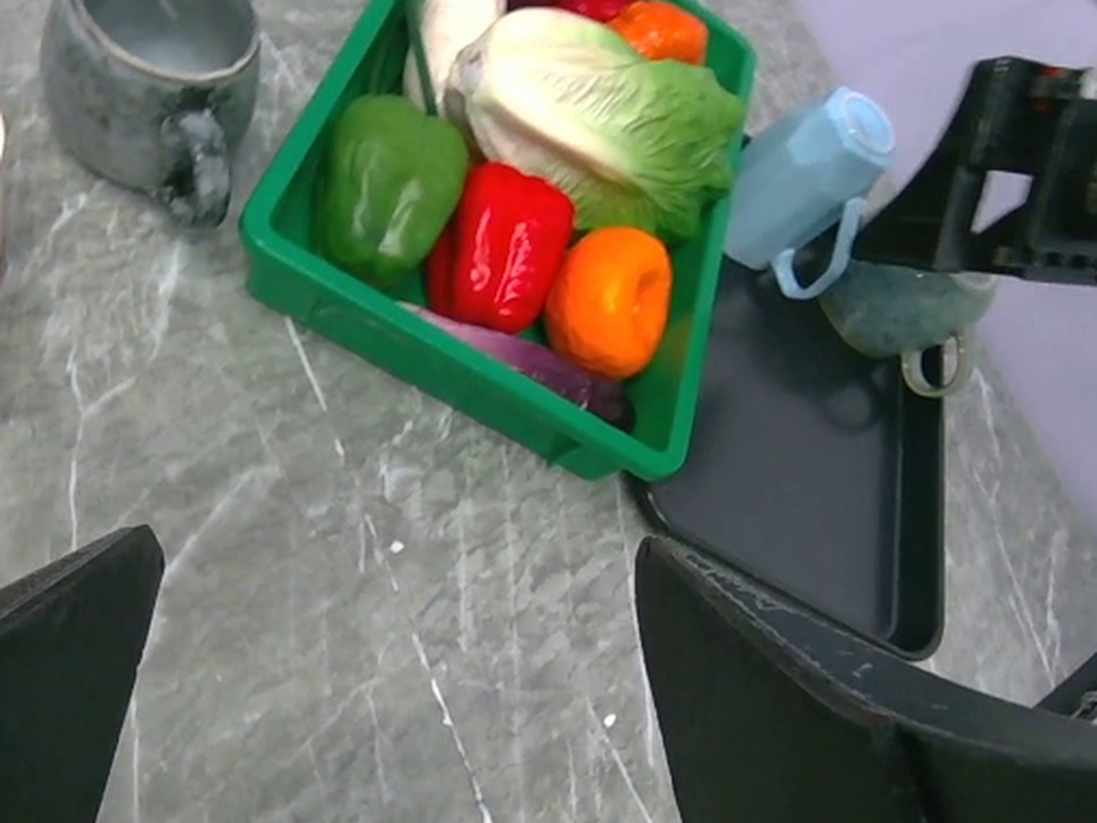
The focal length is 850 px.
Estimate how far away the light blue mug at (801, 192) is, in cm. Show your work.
Actual size ≈ 12.1 cm
Endpoints: (771, 266), (845, 88)
Size in pixels = √((845 − 771)² + (266 − 88)²) = 193 px
Depth = focal length × actual size / size in pixels = 850 × 12.1 / 193 = 53.3 cm
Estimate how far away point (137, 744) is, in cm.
33.6
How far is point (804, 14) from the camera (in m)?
0.82
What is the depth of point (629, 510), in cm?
48.4
